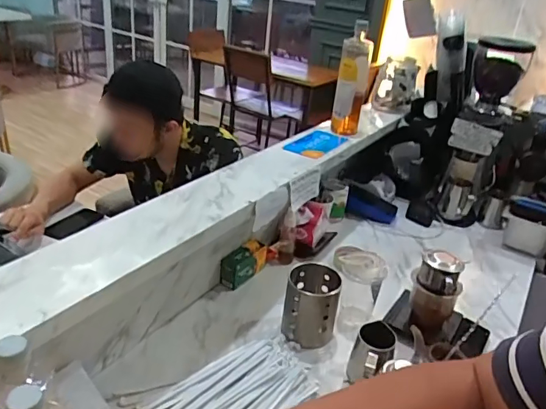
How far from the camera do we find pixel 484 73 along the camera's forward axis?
4.430ft

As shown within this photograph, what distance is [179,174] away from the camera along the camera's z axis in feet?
4.513

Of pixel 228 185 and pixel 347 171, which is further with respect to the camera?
pixel 347 171

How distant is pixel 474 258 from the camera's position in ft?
3.877

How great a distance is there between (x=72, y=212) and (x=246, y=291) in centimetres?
74.1

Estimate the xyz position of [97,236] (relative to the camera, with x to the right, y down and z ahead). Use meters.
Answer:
(-0.244, 0.045, 0.658)

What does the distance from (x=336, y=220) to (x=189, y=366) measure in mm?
593

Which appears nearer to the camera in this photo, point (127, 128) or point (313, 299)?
point (313, 299)

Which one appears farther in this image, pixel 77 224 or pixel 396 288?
pixel 77 224

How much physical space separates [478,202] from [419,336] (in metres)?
0.671

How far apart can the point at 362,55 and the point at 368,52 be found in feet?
0.069

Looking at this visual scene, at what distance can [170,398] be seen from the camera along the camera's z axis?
0.722 metres

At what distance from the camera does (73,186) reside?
4.741 ft

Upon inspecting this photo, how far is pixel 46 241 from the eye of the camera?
1251mm

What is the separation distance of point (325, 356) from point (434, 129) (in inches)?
30.28

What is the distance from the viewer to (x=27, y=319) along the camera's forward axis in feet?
1.676

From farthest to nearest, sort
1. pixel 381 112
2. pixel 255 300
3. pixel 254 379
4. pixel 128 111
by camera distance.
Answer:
pixel 381 112 → pixel 128 111 → pixel 255 300 → pixel 254 379

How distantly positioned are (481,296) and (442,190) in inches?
15.88

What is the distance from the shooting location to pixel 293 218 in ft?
3.594

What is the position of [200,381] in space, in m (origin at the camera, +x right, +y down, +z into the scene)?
(-0.115, 0.281, 0.746)

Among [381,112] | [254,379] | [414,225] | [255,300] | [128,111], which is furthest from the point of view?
[381,112]

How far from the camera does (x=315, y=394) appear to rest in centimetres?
76.5

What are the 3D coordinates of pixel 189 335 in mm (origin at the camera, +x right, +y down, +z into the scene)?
(-150, 236, 851)
